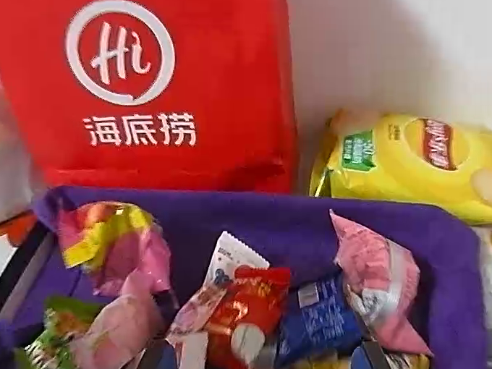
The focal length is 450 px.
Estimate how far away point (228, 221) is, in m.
0.348
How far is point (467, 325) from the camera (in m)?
0.250
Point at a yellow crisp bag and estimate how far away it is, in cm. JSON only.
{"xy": [409, 159], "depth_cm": 34.8}
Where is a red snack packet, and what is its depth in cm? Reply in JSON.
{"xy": [241, 325], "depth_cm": 24.4}
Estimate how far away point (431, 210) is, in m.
0.316
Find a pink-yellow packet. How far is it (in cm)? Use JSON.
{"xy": [382, 273], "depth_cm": 25.7}
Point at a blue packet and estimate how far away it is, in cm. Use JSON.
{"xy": [317, 322], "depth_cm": 24.2}
